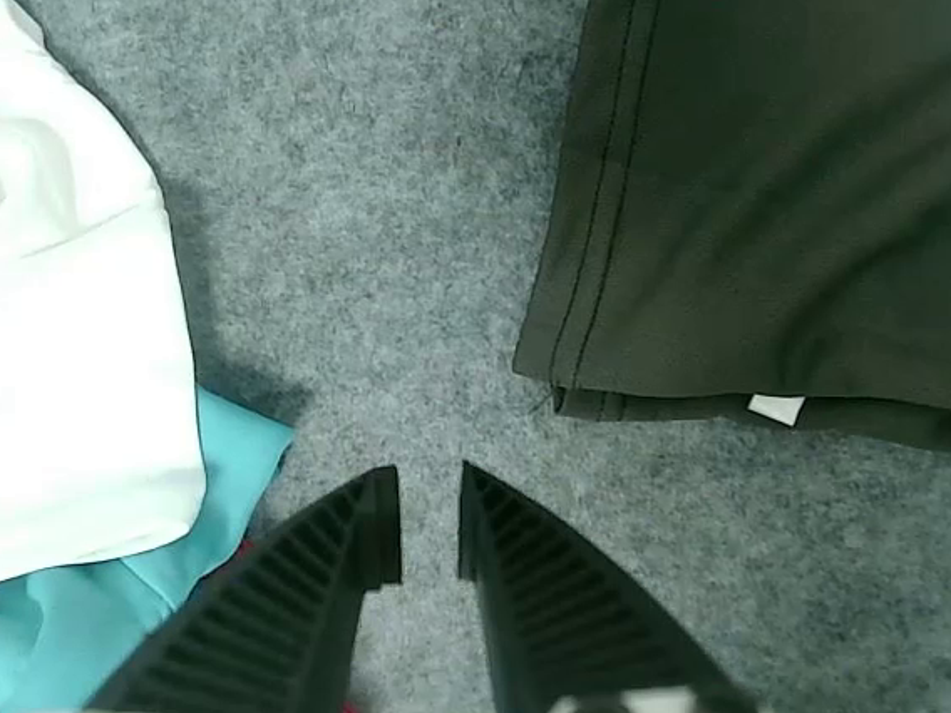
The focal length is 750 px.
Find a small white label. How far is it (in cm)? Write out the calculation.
Location: (781, 409)
Edges: (749, 409), (799, 411)
Size in pixels = sqrt((799 - 749)**2 + (411 - 409)**2) = 50 px
True size ~ 1.4 cm
Depth = focal length * true size / size in pixels = 750 * 1.4 / 50 = 21.0 cm
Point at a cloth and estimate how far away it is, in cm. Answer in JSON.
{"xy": [765, 226], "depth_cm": 21.0}
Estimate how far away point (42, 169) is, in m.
0.209
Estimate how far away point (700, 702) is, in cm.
7.8
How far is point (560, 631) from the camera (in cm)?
9.3
